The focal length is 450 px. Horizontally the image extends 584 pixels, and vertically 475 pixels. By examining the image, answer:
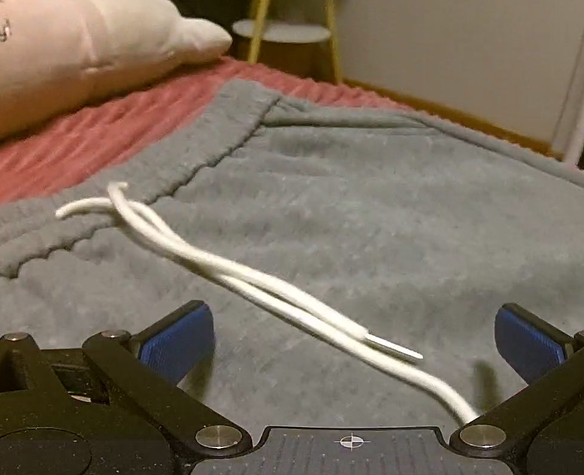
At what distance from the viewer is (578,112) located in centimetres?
136.1

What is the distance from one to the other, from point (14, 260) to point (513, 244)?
0.786ft

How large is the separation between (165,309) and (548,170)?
0.850 feet

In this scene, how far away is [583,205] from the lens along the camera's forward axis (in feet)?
0.80

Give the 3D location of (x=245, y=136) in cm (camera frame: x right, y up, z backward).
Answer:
(-3.1, 6.4, -28.5)

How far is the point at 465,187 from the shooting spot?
252 mm

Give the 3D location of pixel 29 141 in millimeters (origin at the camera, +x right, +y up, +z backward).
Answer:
(-200, 67, -291)

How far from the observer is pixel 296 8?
1.80 metres

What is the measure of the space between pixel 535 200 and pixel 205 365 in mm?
212

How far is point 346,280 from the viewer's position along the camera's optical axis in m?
0.18

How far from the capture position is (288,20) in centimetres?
178.4

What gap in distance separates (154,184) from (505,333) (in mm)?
190

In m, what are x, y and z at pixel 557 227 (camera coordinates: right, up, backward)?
(0.147, 0.003, -0.220)

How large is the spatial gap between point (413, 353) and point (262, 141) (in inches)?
7.11

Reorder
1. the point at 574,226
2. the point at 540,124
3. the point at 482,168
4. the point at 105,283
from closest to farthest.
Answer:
the point at 105,283, the point at 574,226, the point at 482,168, the point at 540,124

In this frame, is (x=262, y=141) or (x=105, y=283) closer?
(x=105, y=283)

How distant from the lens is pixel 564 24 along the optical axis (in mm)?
1286

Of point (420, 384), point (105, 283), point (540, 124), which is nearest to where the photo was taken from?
point (420, 384)

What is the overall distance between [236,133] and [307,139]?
0.152 ft

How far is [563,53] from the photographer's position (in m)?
1.34

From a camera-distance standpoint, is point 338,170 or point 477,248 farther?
point 338,170

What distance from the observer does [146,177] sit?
24.3cm

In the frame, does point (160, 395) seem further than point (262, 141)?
No
